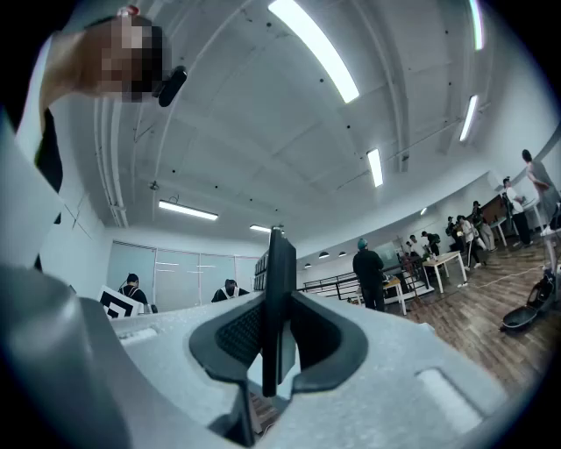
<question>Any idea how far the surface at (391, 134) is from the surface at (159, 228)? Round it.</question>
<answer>587 cm</answer>
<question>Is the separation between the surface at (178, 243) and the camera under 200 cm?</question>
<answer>No</answer>
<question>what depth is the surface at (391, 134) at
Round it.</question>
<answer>210 cm</answer>
